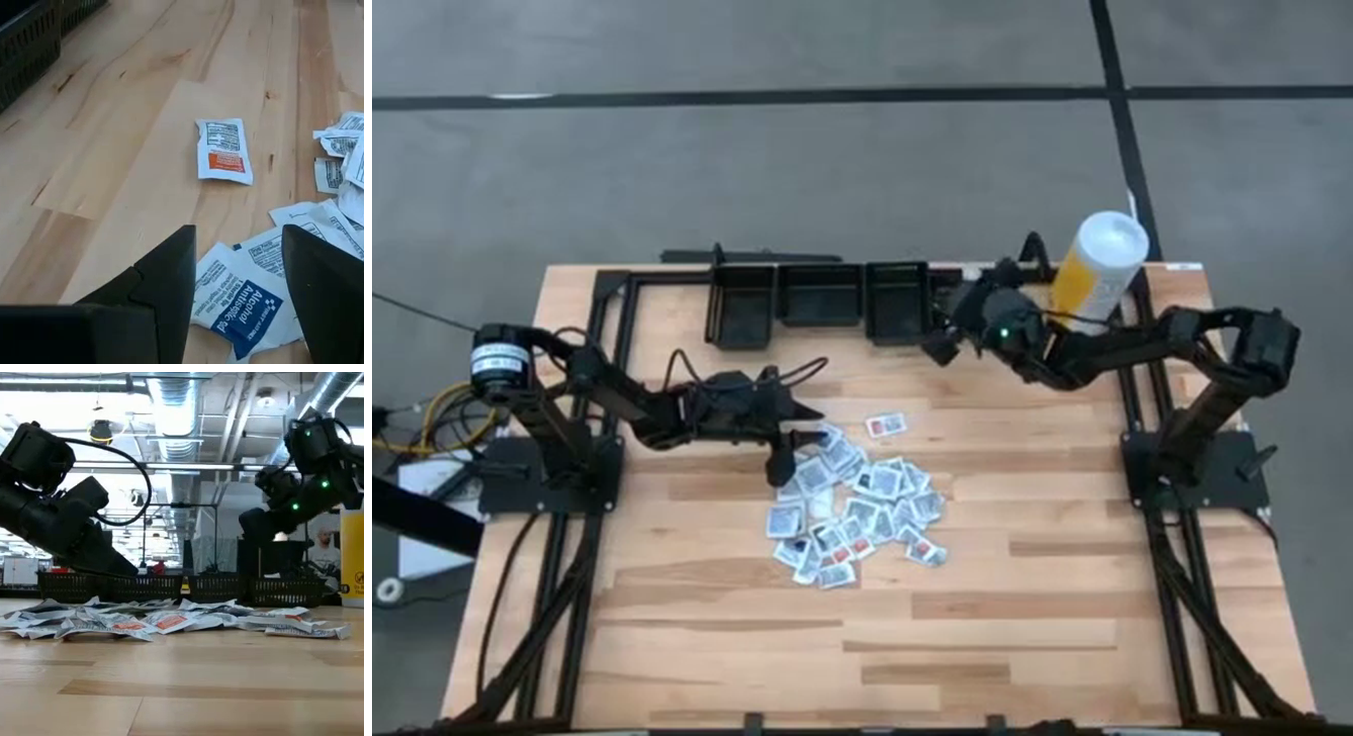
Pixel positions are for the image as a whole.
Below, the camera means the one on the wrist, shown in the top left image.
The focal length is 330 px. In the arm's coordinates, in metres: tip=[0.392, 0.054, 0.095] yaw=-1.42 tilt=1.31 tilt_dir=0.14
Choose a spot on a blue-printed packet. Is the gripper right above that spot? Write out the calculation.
Blue-printed packet: at (246, 305)
Where the gripper would land: (232, 315)
Offset right in the picture ≈ 0.006 m
Offset up in the picture ≈ 0.005 m
Picture right, in the arm's axes = (cos(yaw), sin(yaw)) = (cos(-1.42), sin(-1.42)) = (0.150, -0.989)
Picture up, in the arm's axes = (-sin(yaw), cos(yaw)) = (0.989, 0.150)
Move = offset right × picture right + offset up × picture up = 0.006 × (0.150, -0.989) + 0.005 × (0.989, 0.150) = (0.006, -0.005) m
New position = tip + move = (0.392, 0.054) + (0.006, -0.005) = (0.398, 0.049) m
Distance to move = √(0.006² + (-0.005)²) = 0.008 m
Lined up (within 0.02 m)? 0.008 < 0.02, so yes
